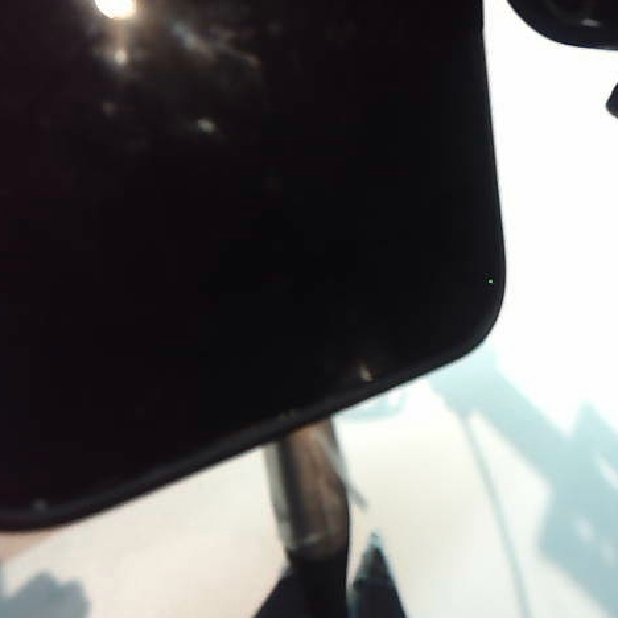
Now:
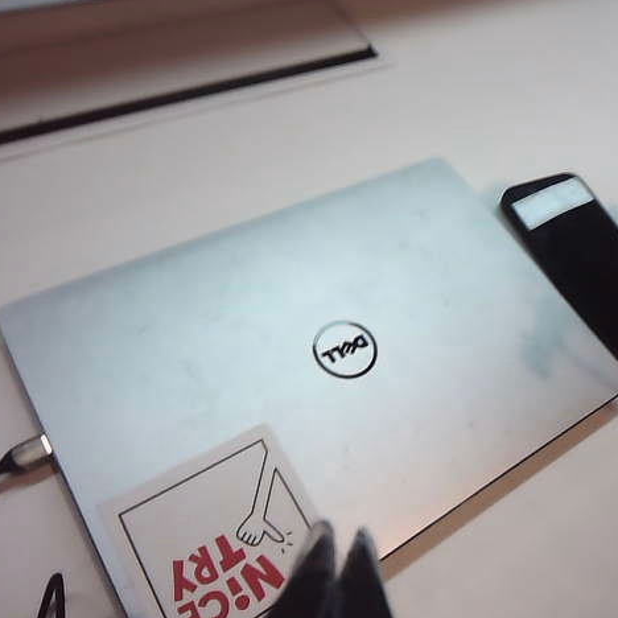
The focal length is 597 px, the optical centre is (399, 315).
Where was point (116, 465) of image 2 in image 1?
out of view
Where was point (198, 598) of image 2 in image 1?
out of view
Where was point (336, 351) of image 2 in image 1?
out of view
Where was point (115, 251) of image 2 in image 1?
out of view
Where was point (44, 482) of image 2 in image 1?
out of view
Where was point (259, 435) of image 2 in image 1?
out of view
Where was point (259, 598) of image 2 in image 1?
out of view
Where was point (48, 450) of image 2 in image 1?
out of view
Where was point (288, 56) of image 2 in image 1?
out of view
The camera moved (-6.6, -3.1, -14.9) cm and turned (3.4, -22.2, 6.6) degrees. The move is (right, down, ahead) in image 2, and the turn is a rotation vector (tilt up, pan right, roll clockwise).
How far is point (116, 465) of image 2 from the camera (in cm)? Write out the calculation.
Match in image 1: out of view, so can't triangulate
Estimated depth ≈ 30.5 cm
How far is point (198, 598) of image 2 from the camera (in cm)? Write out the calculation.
Match in image 1: out of view, so can't triangulate
Estimated depth ≈ 28.2 cm
